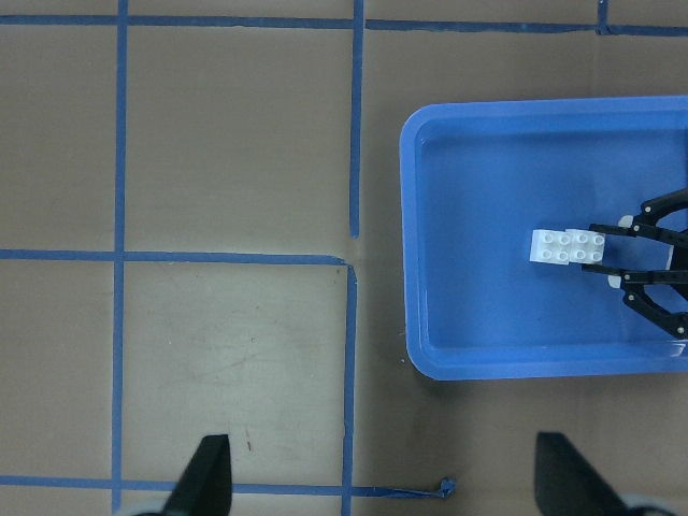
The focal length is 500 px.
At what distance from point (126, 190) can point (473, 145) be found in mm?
357

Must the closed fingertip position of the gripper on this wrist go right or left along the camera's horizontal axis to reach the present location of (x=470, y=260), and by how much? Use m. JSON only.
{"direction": "right", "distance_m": 0.112}

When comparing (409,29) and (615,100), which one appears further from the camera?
(409,29)

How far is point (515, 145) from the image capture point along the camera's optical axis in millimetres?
502

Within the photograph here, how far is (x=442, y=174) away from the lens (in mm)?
504

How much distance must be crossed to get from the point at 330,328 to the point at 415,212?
0.482 feet

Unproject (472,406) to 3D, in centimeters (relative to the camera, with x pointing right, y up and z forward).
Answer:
(12.7, -15.4, 51.1)

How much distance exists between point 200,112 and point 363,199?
0.19 metres

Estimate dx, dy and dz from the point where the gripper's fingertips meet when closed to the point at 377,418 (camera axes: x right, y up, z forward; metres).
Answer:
(0.018, -0.108, 0.352)

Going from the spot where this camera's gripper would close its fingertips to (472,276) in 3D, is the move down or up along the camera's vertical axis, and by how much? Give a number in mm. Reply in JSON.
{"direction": "up", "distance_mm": 39}

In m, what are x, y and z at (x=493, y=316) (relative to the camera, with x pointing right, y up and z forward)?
(0.148, -0.061, 0.508)

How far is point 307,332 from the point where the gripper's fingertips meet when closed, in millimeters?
356

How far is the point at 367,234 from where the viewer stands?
1.668 feet

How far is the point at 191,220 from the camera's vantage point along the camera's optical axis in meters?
0.51

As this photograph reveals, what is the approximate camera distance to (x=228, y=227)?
0.51 meters

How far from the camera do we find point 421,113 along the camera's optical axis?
0.47 m

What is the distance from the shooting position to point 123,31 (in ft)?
1.66

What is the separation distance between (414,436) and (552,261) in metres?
0.23

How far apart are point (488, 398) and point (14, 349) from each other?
1.620 ft

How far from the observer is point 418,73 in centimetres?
50.3

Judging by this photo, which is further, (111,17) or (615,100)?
(111,17)

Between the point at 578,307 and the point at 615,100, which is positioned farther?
the point at 578,307

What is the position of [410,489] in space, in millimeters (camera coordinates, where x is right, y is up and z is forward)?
(64, -241, 514)

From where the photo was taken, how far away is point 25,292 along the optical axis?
1.687 feet

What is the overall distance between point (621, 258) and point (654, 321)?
8.3 cm
